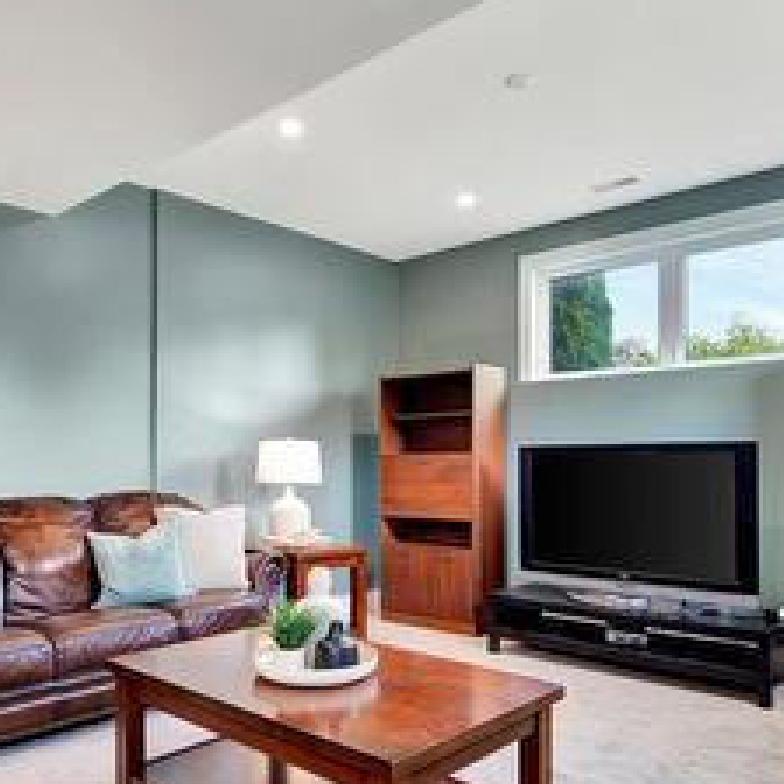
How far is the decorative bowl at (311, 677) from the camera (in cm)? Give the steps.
Endpoints: (255, 668), (379, 666)
Real span ~ 35.2 cm
Span in pixels = sqrt((379 - 255)**2 + (668 - 666)**2) = 124 px
Focal length ~ 760 px
Distance from the camera = focal length * real span / span in pixels = 760 * 35.2 / 124 = 215.7 cm
